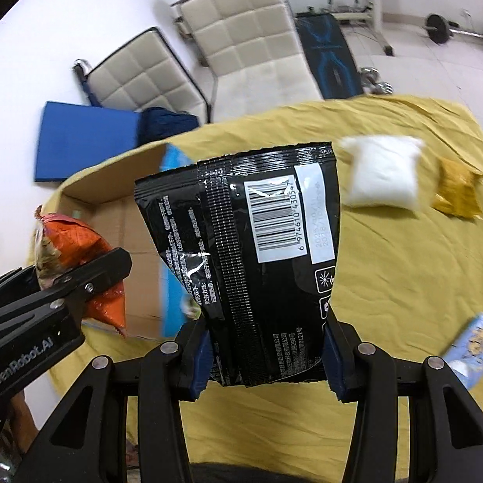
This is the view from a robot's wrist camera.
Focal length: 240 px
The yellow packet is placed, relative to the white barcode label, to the right in this shot.
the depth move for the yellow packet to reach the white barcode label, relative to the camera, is closer
